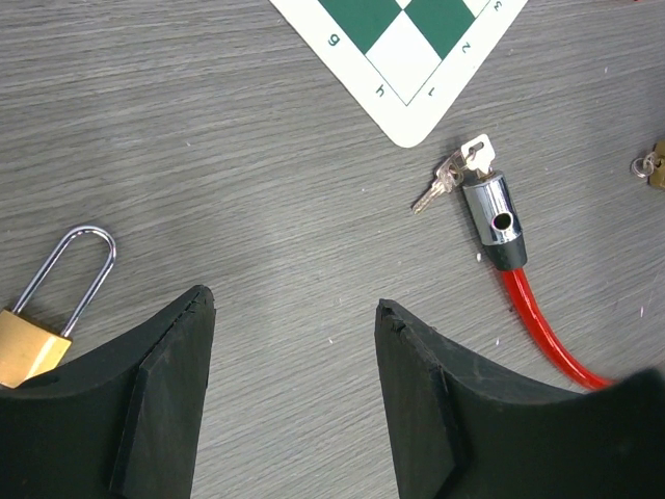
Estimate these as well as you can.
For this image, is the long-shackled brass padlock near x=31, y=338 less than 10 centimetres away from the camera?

no

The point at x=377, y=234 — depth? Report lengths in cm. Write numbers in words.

twenty-six centimetres

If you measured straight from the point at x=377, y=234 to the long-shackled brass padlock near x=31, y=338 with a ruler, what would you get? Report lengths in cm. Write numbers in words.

eighteen centimetres

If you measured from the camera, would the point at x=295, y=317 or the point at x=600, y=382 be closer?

the point at x=295, y=317

